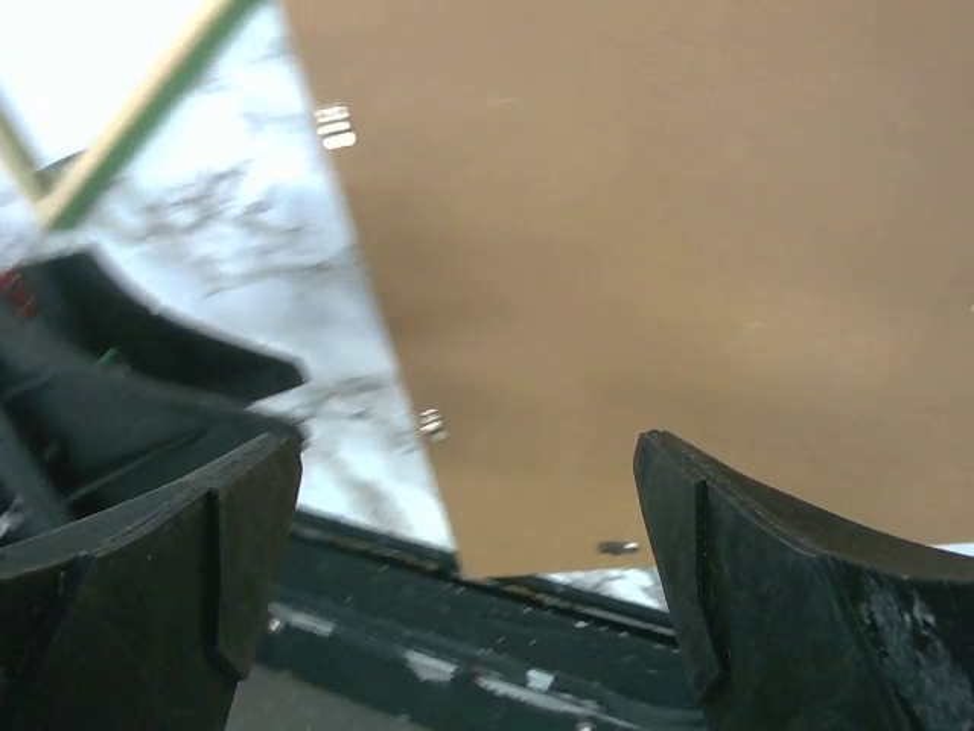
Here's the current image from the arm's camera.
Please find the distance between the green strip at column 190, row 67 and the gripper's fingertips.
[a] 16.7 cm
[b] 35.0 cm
b

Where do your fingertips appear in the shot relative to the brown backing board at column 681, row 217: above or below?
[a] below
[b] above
a

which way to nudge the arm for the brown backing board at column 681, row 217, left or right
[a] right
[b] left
a

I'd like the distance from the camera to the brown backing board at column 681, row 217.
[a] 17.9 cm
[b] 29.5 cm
b

